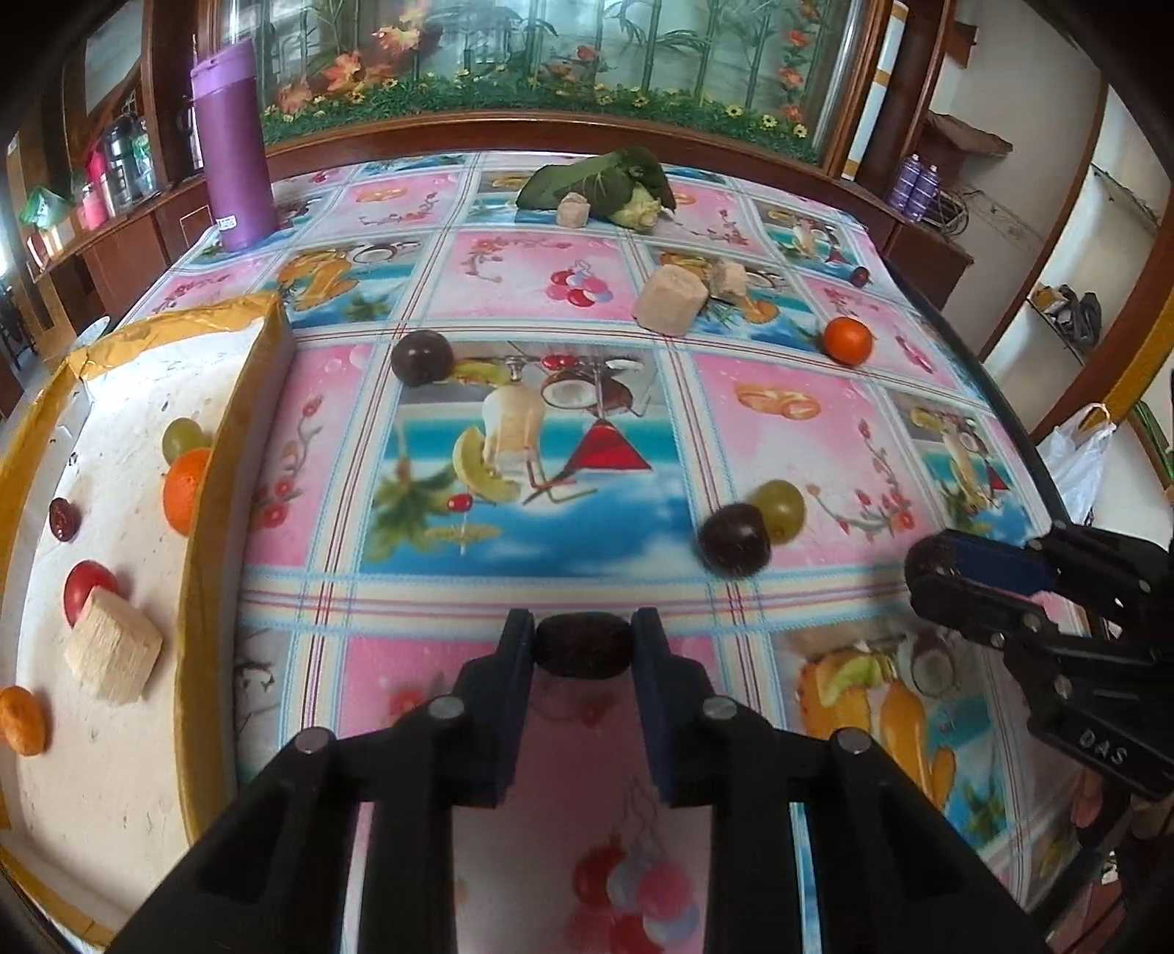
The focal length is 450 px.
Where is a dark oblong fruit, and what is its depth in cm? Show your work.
Pixel: (731, 541)
Opposite edges: (699, 550), (768, 532)
Span in the image = √((768 − 699)² + (550 − 532)²) = 71 px
Actual span ≈ 2.4 cm
Depth = focal length × actual span ÷ span in the image = 450 × 2.4 ÷ 71 = 15.2 cm
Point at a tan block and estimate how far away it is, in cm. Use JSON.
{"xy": [670, 299], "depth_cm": 21.0}
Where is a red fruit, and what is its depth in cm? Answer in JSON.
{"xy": [588, 879], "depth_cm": 9.6}
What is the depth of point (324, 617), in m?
0.13
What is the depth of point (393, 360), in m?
0.18
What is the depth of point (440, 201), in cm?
33.3
